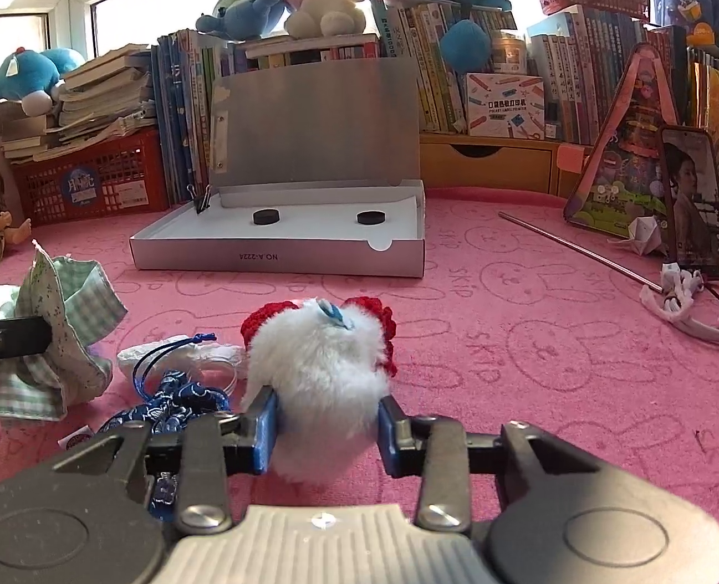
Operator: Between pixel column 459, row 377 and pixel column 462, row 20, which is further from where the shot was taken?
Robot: Pixel column 462, row 20, I'd say.
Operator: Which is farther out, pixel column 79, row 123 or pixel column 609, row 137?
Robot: I think pixel column 79, row 123.
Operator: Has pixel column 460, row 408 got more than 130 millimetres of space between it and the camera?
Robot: yes
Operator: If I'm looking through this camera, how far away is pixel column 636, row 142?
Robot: I'd estimate 392 millimetres.
